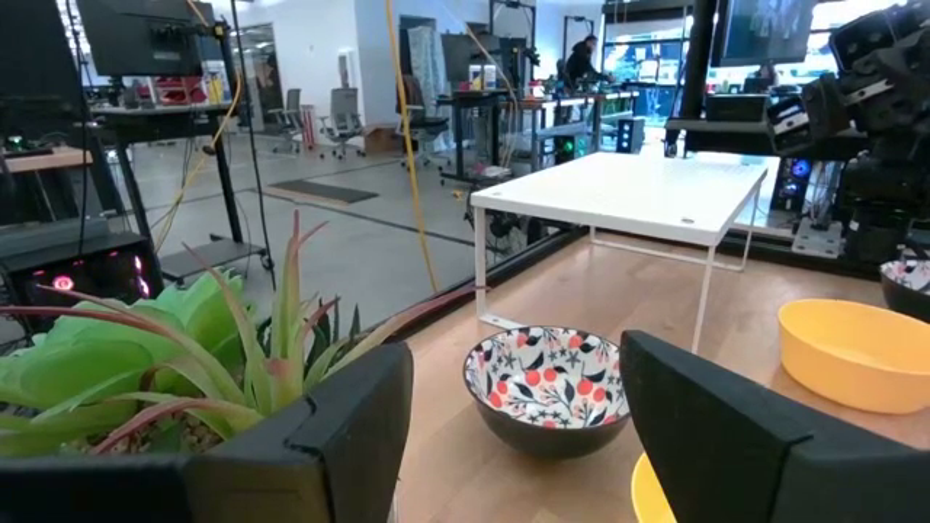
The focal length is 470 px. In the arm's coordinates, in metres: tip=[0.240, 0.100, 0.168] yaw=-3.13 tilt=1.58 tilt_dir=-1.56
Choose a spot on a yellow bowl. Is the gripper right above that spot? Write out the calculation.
Yellow bowl: at (874, 375)
Going straight down, the gripper lands: below the image
Offset right in the image ≈ 0.279 m
Offset up in the image ≈ 0.191 m
Image right, in the arm's axes = (cos(yaw), sin(yaw)) = (cos(-3.13), sin(-3.13)) = (-1.000, -0.012)
Image up, in the arm's axes = (-sin(yaw), cos(yaw)) = (0.012, -1.000)
Move = offset right × image right + offset up × image up = 0.279 × (-1.000, -0.012) + 0.191 × (0.012, -1.000) = (-0.277, -0.194) m
Target = tip + move = (0.240, 0.100) + (-0.277, -0.194) = (-0.037, -0.094) m
Length of the move = √((-0.277)² + (-0.194)²) = 0.338 m
Lined up (within 0.02 m)? 0.338 ≥ 0.02, so no
